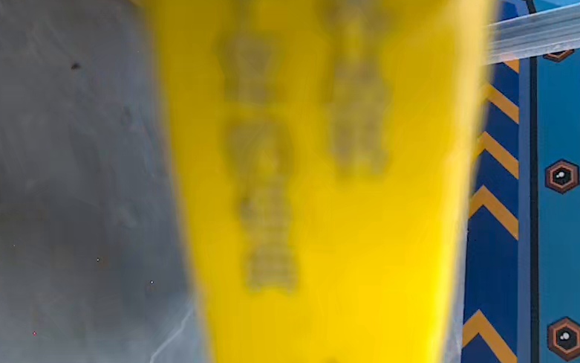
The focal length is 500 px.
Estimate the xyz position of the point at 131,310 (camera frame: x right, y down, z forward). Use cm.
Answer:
(-6.9, 5.3, 23.5)

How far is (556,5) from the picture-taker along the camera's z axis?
0.686 m

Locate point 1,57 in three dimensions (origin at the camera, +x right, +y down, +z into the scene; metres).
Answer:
(-0.106, -0.044, 0.197)

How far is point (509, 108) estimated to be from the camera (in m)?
0.717

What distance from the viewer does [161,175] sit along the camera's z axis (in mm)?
251

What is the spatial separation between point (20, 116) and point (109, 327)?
0.089 m

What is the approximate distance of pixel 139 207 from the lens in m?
0.241

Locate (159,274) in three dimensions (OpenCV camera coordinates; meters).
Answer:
(-0.060, 0.040, 0.247)

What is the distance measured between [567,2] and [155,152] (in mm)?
674

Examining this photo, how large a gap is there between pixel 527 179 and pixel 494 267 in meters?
0.123

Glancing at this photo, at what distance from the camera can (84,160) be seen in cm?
22.1

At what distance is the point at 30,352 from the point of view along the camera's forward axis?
0.201 meters

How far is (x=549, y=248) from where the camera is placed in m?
0.614

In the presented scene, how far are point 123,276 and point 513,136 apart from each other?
0.621 meters

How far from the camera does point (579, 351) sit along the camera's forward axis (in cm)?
55.6

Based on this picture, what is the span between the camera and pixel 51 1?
213 millimetres
